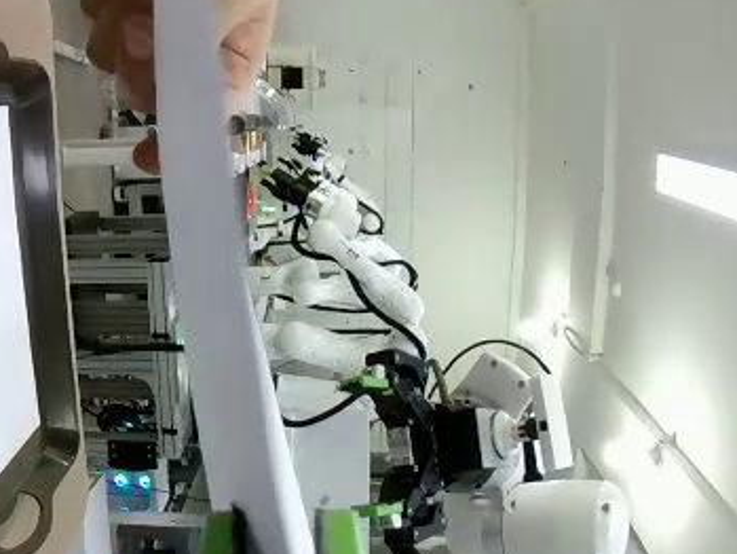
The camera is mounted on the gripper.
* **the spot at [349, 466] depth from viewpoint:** 2412 mm
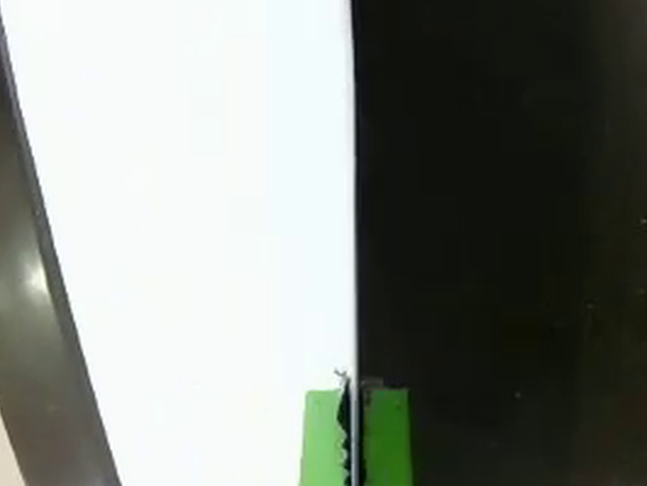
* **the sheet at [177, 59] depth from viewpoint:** 198 mm
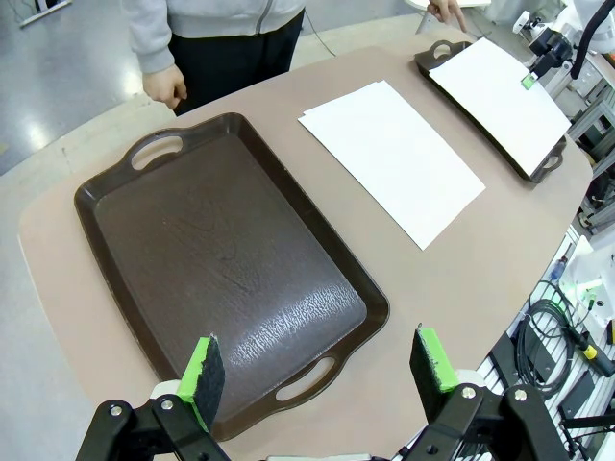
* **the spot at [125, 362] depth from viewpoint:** 371 mm
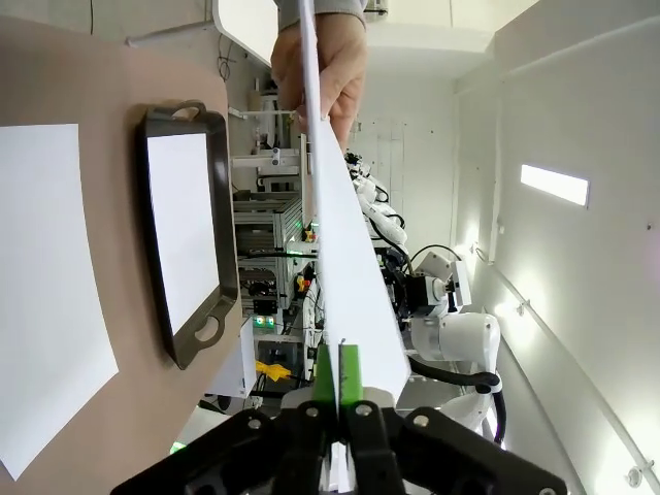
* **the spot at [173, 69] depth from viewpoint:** 506 mm
